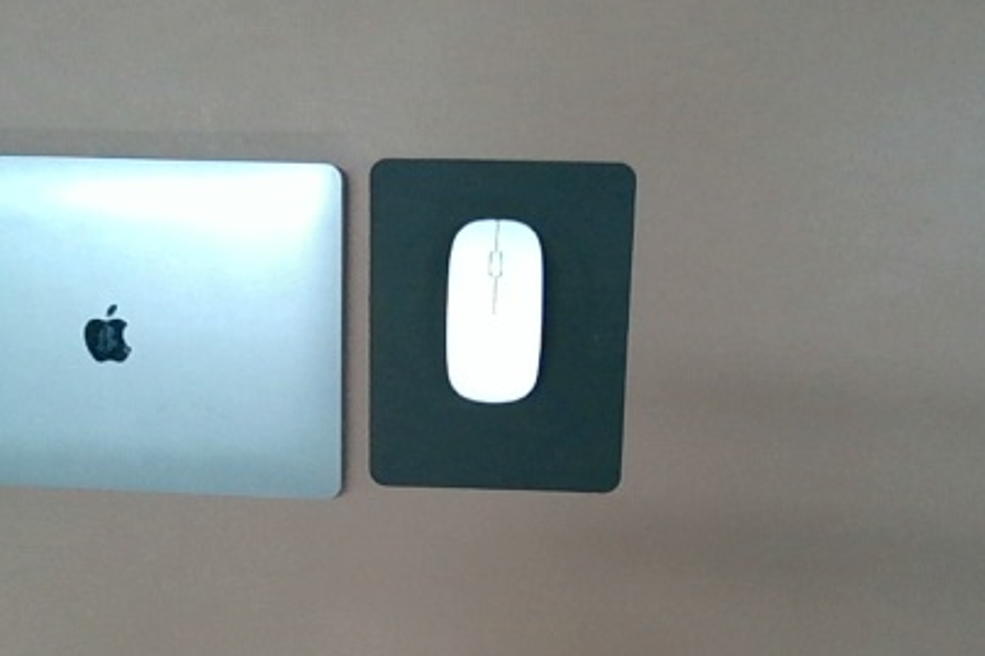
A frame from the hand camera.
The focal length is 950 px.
Operator: Estimate depth: the mouse.
(A) 578 mm (B) 4390 mm (C) 2233 mm (D) 1136 mm
Robot: A
Operator: Estimate depth: the laptop.
(A) 244 mm (B) 599 mm (C) 382 mm (D) 156 mm
Robot: B
Operator: Would the mouse make it through a 20 mm-wide passage?
(A) Yes (B) No
Robot: B
